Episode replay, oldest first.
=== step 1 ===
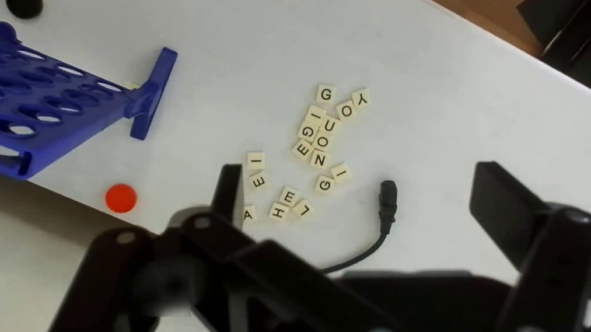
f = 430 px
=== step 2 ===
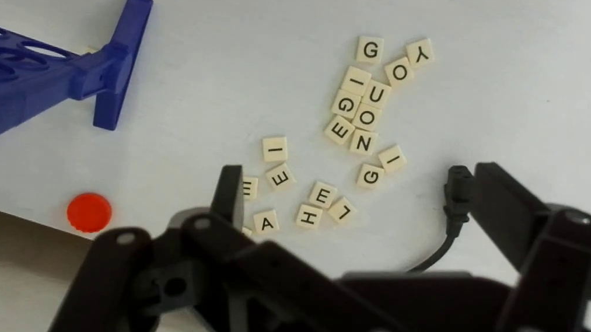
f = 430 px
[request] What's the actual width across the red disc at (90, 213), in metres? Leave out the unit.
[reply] 0.03
